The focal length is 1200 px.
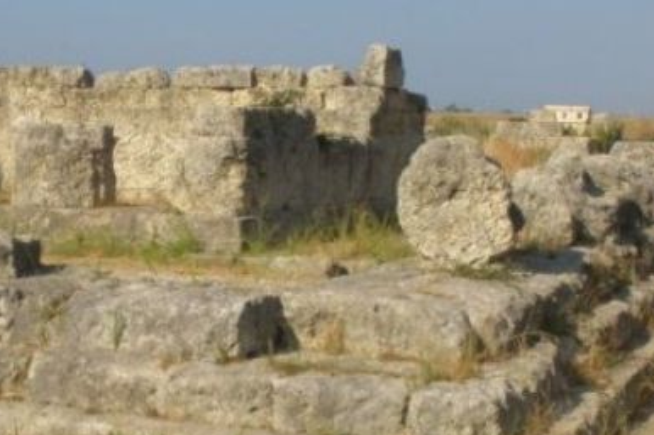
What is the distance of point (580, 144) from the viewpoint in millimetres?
20334

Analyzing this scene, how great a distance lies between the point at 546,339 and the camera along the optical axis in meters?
6.27

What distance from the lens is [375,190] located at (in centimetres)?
1334

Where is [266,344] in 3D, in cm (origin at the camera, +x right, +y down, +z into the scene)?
(-31, 65, 616)

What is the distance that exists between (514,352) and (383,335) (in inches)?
25.5

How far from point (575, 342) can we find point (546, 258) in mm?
1212

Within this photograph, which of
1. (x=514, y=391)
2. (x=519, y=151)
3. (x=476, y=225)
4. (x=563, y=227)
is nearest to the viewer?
(x=514, y=391)

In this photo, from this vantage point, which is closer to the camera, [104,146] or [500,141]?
[104,146]

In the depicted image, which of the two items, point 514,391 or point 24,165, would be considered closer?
point 514,391

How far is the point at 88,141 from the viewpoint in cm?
1051

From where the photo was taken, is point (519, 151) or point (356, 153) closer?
point (356, 153)

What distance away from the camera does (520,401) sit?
213 inches

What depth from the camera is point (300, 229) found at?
10.5 meters

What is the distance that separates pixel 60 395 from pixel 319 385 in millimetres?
1437

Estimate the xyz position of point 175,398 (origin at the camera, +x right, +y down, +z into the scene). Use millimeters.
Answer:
(-736, 881, 5800)

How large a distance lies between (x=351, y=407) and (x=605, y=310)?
8.33 ft

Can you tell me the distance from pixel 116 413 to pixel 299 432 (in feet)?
3.30

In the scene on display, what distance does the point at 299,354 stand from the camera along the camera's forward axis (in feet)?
20.0

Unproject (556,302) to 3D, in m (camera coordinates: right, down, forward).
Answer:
(1.28, 0.47, 6.80)

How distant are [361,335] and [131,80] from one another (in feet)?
30.0

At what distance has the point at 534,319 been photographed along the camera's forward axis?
20.8 ft

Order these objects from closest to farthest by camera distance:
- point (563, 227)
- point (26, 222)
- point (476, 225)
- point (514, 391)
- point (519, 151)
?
point (514, 391), point (476, 225), point (563, 227), point (26, 222), point (519, 151)

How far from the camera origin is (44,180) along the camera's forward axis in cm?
1038
